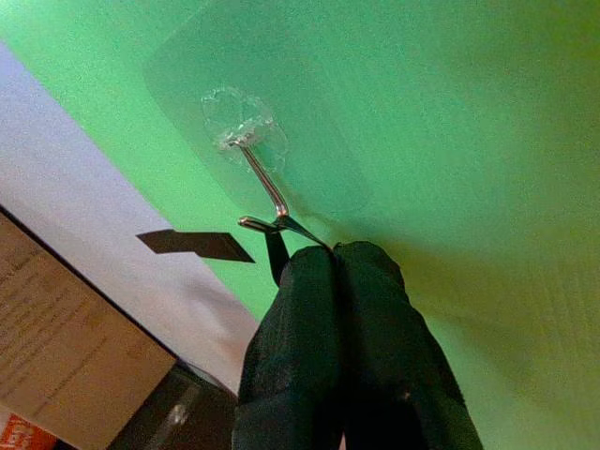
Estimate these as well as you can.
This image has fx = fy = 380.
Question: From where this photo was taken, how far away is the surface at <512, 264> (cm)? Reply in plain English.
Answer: 7.9 cm or so.

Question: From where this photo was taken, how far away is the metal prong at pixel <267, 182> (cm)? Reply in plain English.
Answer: 10.0 cm or so.

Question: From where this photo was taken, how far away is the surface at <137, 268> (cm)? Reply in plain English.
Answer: 30.1 cm or so.

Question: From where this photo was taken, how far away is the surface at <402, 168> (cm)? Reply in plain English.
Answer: 7.7 cm or so.

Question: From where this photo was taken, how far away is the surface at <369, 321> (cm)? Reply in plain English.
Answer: 6.8 cm or so.

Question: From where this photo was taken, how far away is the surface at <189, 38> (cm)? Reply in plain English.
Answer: 8.2 cm or so.

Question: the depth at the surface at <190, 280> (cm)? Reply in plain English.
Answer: The surface at <190, 280> sits about 22.9 cm away.

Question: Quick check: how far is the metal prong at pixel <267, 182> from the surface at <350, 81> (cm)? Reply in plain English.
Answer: Roughly 3.9 cm in a straight line.

